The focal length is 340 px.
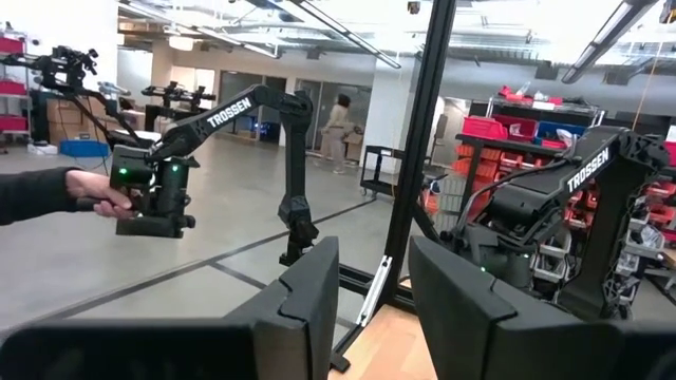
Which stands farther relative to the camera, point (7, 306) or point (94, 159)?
point (94, 159)

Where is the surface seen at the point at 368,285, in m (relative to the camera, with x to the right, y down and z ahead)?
(0.065, 0.212, 0.768)

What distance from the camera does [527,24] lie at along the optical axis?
4188mm

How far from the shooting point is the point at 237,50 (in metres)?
5.65

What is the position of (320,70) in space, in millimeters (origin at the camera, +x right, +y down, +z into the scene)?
(-313, -2022, 5676)

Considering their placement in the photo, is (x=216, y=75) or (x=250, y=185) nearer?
(x=250, y=185)

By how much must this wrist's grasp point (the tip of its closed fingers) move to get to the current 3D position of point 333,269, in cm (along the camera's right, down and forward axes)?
(-1.2, 0.1, -2.4)

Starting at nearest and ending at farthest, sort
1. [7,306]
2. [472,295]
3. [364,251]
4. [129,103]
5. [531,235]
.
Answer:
[472,295] < [531,235] < [7,306] < [364,251] < [129,103]

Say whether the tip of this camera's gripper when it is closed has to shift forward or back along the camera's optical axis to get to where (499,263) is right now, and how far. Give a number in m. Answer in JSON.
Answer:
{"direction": "forward", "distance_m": 0.269}

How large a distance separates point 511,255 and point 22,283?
266.0 cm

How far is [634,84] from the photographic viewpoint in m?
4.12

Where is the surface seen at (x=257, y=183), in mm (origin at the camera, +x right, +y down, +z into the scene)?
(-1243, -127, 5167)

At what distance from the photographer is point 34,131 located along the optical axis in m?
4.37

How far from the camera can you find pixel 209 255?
271.7cm

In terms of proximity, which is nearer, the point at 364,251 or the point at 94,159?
the point at 364,251

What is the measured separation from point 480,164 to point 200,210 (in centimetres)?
286.5

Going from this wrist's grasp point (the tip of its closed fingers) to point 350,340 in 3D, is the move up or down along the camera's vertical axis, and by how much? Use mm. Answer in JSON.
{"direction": "down", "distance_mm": 244}

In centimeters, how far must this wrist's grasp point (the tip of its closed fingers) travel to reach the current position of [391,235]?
61.9

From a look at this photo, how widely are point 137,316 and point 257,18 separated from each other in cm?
495.3

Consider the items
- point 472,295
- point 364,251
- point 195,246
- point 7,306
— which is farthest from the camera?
point 364,251

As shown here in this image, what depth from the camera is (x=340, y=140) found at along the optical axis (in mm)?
5738

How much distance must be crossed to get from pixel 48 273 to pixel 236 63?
175.13 inches

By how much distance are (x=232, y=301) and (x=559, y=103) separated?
13.149ft

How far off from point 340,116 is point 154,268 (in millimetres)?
3954

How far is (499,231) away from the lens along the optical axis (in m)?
0.40

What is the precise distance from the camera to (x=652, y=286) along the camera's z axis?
3.41 metres

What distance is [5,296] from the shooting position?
1869mm
